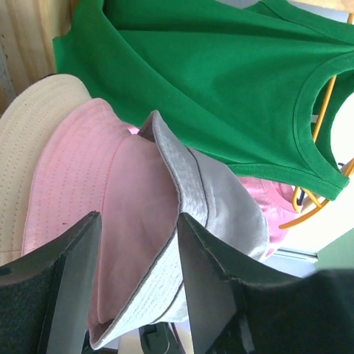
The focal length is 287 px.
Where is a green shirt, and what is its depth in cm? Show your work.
Position in the image: (202, 74)
Edge pixels: (69, 32), (338, 109)
Apparent span = sqrt((338 - 69)^2 + (109 - 32)^2) = 280 px
Physical span: about 41.4 cm
Depth = focal length * physical span / apparent span = 287 * 41.4 / 280 = 42.4 cm
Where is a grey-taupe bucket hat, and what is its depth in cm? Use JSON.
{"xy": [202, 199], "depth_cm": 20.7}
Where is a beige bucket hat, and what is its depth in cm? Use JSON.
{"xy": [14, 174], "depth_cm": 19.5}
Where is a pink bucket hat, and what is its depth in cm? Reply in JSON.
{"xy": [90, 185], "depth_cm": 20.6}
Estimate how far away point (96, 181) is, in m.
0.209
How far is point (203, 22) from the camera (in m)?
0.390
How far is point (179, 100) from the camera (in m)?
0.395
